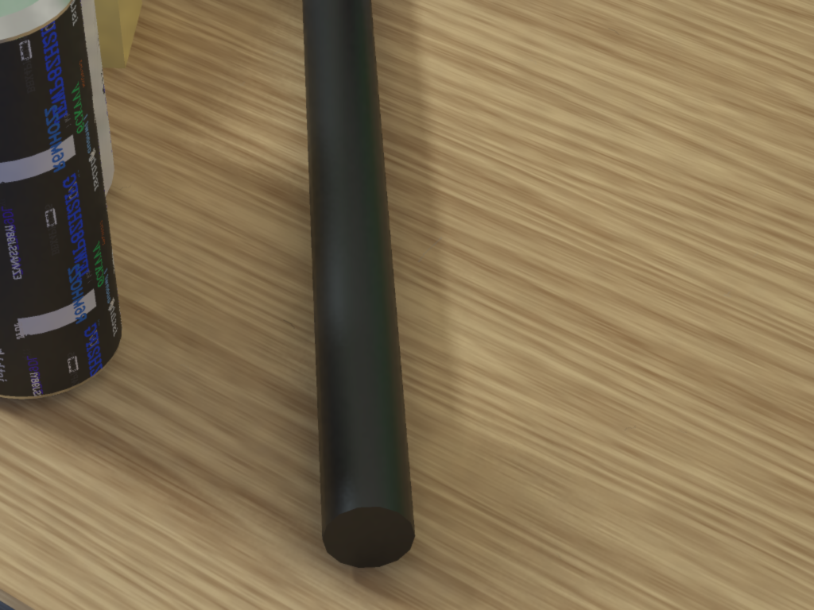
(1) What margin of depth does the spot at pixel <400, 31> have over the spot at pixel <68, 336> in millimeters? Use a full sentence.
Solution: The extra depth of the spot at pixel <400, 31> over the spot at pixel <68, 336> is 159 millimeters.
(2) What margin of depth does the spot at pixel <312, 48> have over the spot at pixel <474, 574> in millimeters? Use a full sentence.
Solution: The extra depth of the spot at pixel <312, 48> over the spot at pixel <474, 574> is 149 millimeters.
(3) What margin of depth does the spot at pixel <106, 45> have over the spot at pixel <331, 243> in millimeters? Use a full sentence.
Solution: The extra depth of the spot at pixel <106, 45> over the spot at pixel <331, 243> is 103 millimeters.
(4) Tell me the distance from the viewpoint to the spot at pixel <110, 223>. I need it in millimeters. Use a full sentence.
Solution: The distance from the camera to the spot at pixel <110, 223> is 666 millimeters.
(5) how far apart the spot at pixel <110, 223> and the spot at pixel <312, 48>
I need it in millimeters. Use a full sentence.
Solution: The spot at pixel <312, 48> lies at a distance from the spot at pixel <110, 223> of about 97 millimeters.
